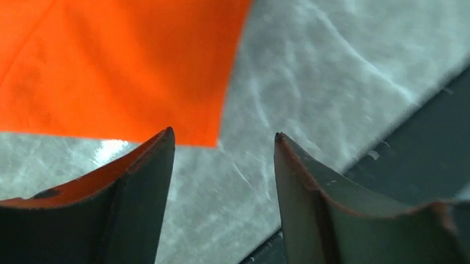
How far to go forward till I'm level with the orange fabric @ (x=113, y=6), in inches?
Approx. 2.7 inches.
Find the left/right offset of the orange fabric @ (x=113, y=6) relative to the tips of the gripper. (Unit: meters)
Estimate: 0.064 meters left.
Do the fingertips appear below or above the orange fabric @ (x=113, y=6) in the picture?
In the picture, the fingertips are below the orange fabric @ (x=113, y=6).
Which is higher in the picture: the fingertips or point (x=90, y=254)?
In the picture, the fingertips appear higher than point (x=90, y=254).
